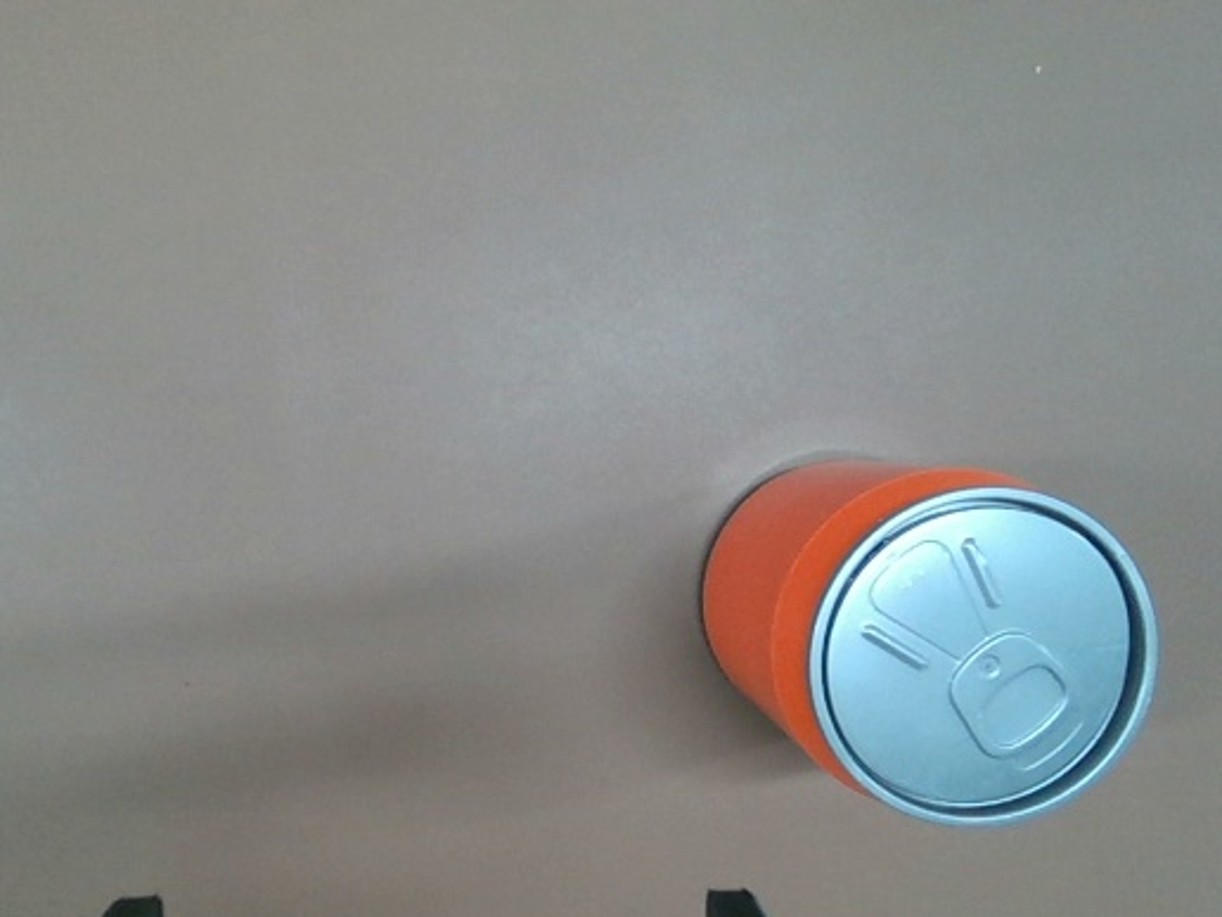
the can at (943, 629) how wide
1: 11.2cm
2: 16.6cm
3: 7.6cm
2
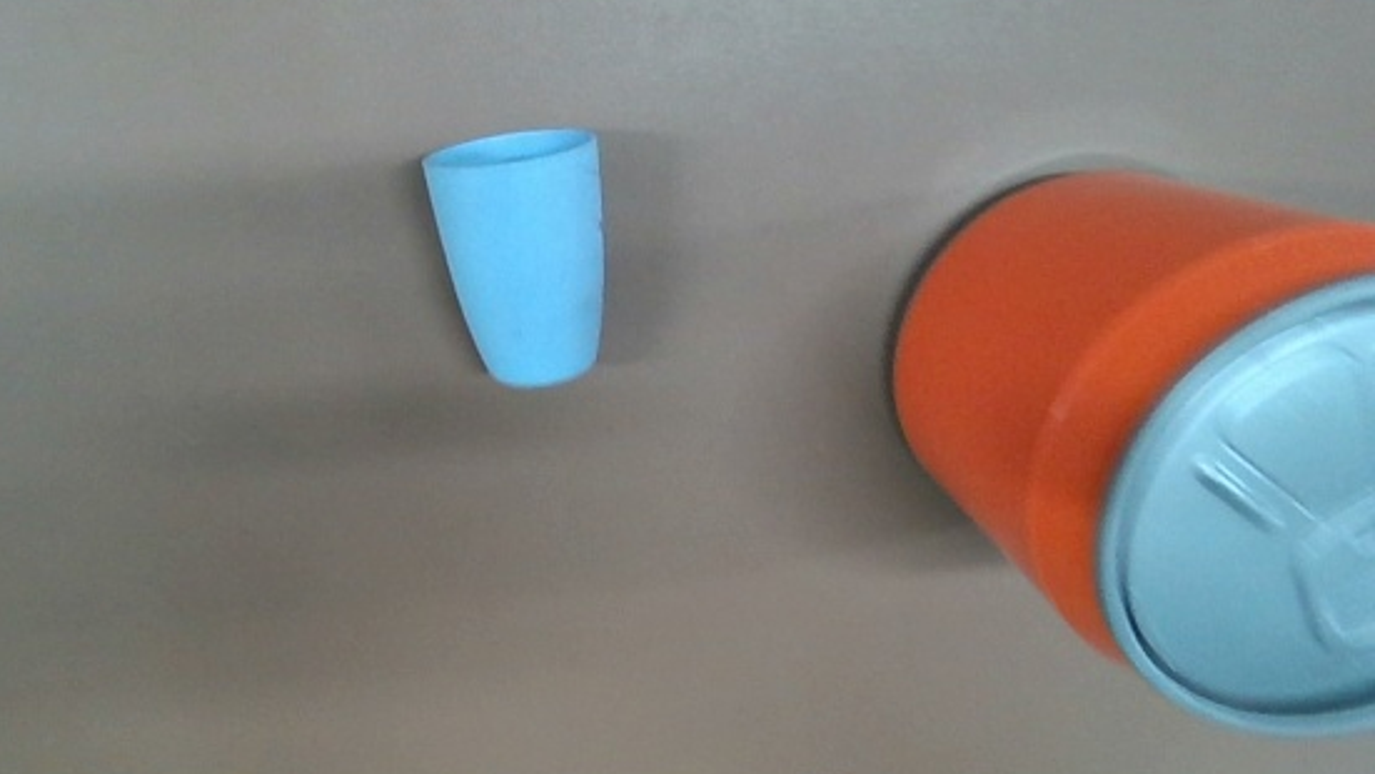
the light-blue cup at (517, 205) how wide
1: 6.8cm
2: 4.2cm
1
